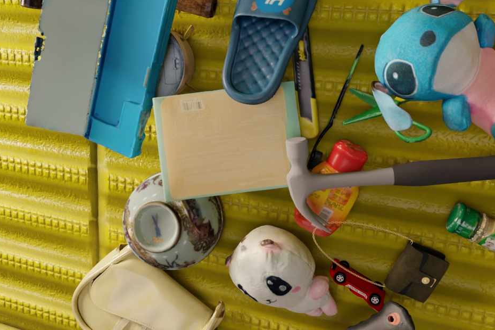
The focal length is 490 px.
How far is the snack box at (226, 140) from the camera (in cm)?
66.7
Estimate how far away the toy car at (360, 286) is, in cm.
69.7
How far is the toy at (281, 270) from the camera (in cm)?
70.8
